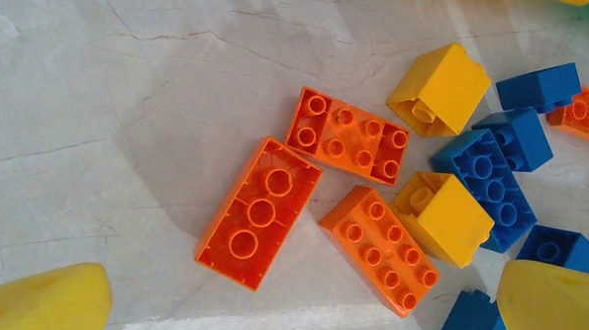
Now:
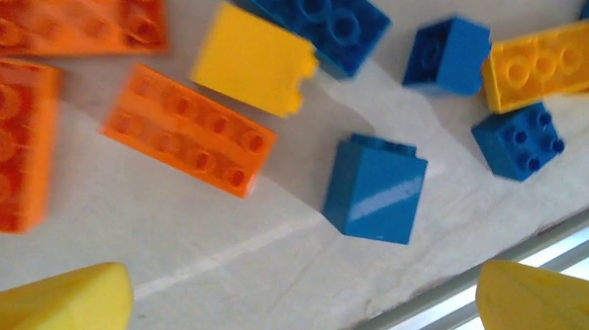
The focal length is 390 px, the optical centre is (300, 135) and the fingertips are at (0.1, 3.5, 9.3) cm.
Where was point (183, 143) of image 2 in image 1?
[384, 261]
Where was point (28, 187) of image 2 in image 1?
[274, 255]
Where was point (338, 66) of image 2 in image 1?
[494, 240]
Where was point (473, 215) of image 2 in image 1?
out of view
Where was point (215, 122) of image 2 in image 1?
[410, 253]
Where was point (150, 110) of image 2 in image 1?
[372, 229]
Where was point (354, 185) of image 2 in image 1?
out of view
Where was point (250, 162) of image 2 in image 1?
[419, 291]
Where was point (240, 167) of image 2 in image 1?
[412, 292]
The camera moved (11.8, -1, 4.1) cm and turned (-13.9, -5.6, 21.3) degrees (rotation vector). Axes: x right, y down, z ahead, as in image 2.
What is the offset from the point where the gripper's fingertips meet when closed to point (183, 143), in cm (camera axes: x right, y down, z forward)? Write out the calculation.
In image 1: (384, 261)
Lens distortion: small
With the camera's turn undone = (384, 261) rotated by (13.9, 5.6, -21.3) degrees = (443, 121)
Shift in x = 443 - 183 = 260 px
Pixels from centre = 443 - 300 = 143 px
Depth = (focal length · move right - pixels from centre · move ahead) / shift = (390 · 11.8 - 143 · 4.1) / 260 = (4602 - 586.3) / 260 = 4015.7 / 260 = 15.4 cm
Right of the camera = (x - centre x) · depth / focal length = (183 - 300) · 15.4 / 390 = -4.6 cm
Down from the camera = (y - centre y) · depth / focal length = (143 - 135) · 15.4 / 390 = 0.3 cm
Offset = (right, down, depth) - fingertips = (-4.6, 0.3, 15.4) - (0.1, 3.5, 9.3) = (-4.7, -3.2, 6.1) cm
Would the fingertips close on that exact spot? no
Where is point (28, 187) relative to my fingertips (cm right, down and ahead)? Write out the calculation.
In image 1: (274, 255)
Lens distortion: small
With the camera's turn undone = (274, 255) rotated by (13.9, 5.6, -21.3) degrees = (338, 153)
Shift in x = 338 - 28 = 310 px
Pixels from centre = 338 - 300 = 38 px
Depth = (focal length · move right - pixels from centre · move ahead) / shift = (390 · 11.8 - 38 · 4.1) / 310 = (4602 - 155.8) / 310 = 4446.2 / 310 = 14.3 cm
Right of the camera = (x - centre x) · depth / focal length = (28 - 300) · 14.3 / 390 = -10.0 cm
Down from the camera = (y - centre y) · depth / focal length = (187 - 135) · 14.3 / 390 = 1.9 cm
Offset = (right, down, depth) - fingertips = (-10.0, 1.9, 14.3) - (0.1, 3.5, 9.3) = (-10.1, -1.6, 5.0) cm
Would the fingertips close on that exact spot? no
